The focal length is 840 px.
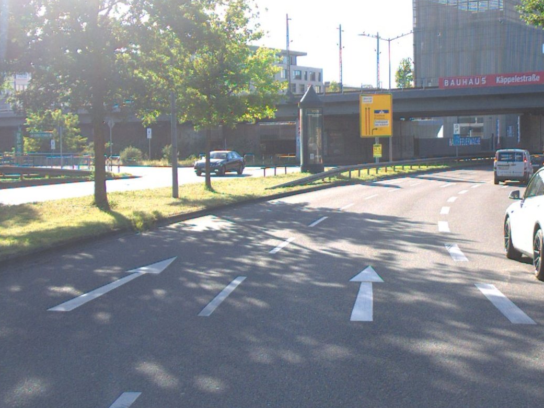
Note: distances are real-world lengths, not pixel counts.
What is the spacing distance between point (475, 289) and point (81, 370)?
6.04m

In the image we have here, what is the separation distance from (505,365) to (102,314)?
4297 millimetres

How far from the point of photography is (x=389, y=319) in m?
8.82

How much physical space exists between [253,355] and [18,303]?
144 inches

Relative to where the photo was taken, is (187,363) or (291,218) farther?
(291,218)

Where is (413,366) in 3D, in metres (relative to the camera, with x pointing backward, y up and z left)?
(-6.71, -1.24, -1.13)

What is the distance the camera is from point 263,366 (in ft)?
22.2

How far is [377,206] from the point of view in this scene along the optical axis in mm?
28886

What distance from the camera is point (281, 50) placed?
3526cm

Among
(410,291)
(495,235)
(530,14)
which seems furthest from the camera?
(530,14)

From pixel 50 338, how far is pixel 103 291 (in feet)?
8.87

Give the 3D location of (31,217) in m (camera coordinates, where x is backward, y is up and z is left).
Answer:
(-20.47, -0.28, 5.63)

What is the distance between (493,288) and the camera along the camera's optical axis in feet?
36.0

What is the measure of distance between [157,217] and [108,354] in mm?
12785

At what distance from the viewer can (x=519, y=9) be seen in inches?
855

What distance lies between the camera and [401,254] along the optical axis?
15.2 metres

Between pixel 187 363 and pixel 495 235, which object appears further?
pixel 495 235

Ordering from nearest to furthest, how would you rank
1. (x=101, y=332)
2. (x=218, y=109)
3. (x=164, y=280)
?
(x=101, y=332)
(x=164, y=280)
(x=218, y=109)

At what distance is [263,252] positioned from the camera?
1513cm

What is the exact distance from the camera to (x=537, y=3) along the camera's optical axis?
62.5 ft

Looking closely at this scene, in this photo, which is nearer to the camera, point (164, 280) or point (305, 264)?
point (164, 280)

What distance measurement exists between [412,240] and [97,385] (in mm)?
12463

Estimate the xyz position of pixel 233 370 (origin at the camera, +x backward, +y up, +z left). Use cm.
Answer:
(-656, -121, 29)
